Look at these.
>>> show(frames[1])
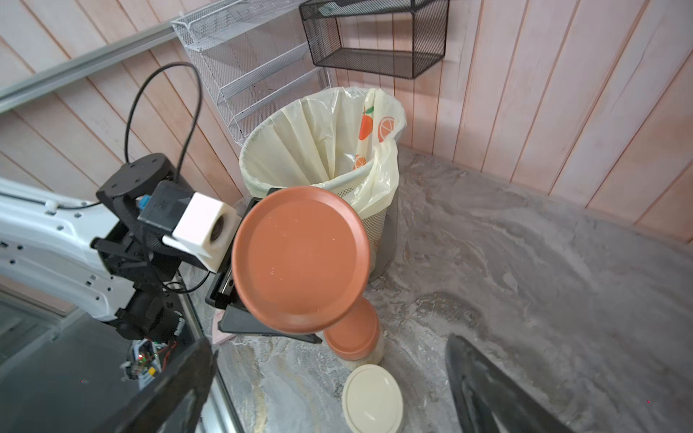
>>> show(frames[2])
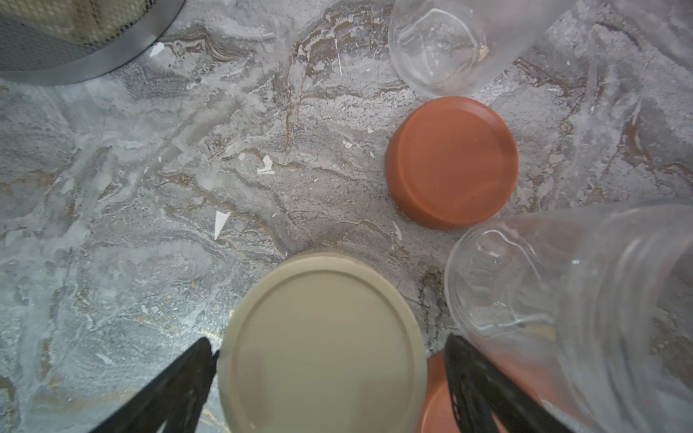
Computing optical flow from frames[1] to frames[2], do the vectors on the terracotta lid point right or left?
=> right
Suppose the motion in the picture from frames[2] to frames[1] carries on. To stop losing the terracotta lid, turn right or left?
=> left
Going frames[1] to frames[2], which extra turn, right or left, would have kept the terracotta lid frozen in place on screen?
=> right
